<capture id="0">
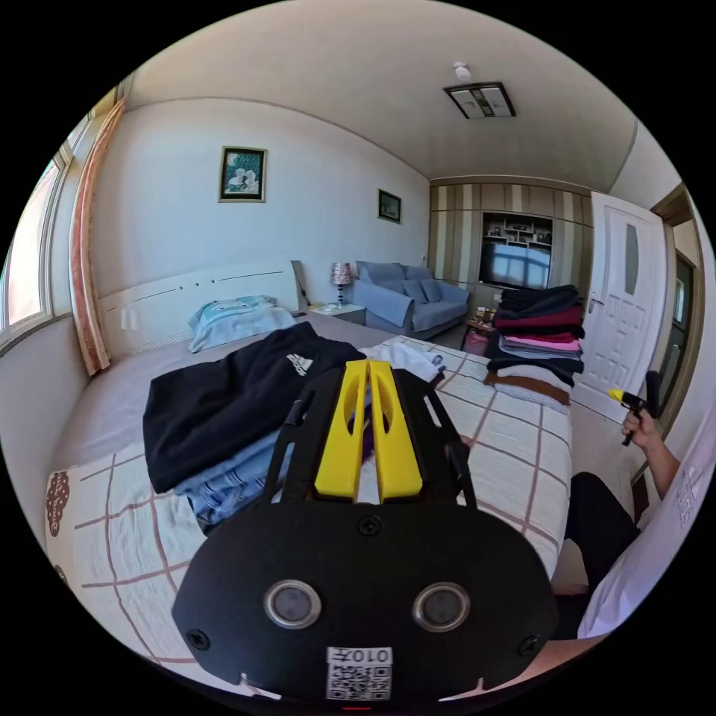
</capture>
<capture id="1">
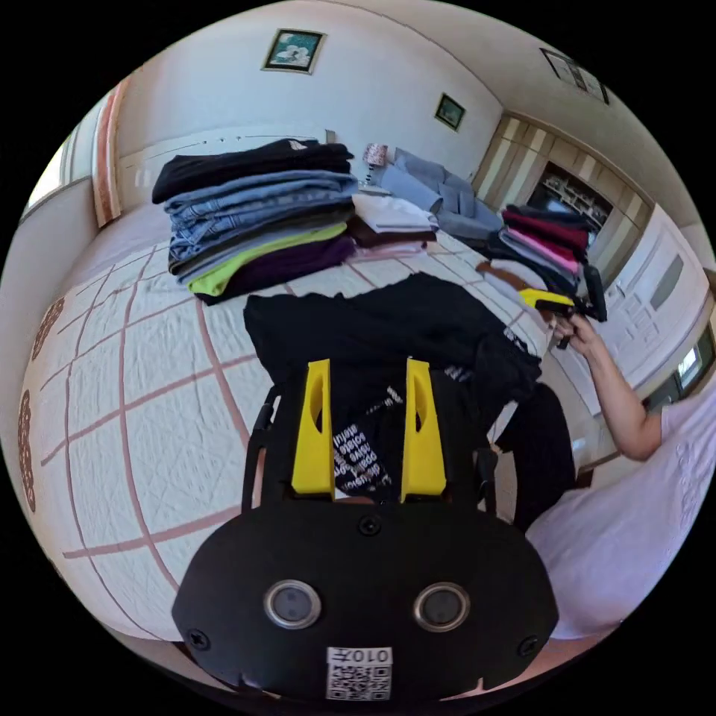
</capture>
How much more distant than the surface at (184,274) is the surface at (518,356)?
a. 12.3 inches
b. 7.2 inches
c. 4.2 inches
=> b
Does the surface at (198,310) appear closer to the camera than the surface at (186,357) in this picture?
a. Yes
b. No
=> b
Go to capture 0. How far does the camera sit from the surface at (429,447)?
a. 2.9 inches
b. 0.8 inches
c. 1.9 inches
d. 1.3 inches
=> a
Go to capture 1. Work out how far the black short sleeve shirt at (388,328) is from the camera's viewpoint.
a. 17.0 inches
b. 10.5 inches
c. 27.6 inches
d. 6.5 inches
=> a
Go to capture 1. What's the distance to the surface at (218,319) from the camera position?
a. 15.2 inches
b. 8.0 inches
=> a
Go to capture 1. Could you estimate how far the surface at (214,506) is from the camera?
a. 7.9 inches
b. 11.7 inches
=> a
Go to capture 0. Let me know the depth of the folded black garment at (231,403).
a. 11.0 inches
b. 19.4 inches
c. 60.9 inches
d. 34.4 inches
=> a
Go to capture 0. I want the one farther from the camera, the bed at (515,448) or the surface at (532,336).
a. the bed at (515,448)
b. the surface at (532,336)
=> b
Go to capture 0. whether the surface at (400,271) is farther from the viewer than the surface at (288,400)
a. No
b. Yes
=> b
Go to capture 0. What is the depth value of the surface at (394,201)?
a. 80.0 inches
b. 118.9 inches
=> b
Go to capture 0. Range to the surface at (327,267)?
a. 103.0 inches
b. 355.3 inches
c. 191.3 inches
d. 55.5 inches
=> a
